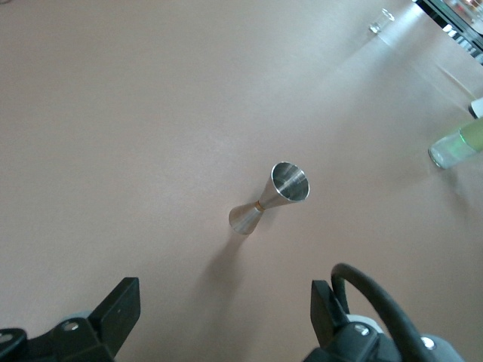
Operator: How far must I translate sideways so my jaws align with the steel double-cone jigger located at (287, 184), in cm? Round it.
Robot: 6 cm right
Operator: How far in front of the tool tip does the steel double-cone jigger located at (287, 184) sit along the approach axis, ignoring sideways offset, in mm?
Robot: Approx. 171 mm
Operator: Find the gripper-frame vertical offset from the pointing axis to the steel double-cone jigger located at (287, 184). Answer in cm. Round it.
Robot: 5 cm up
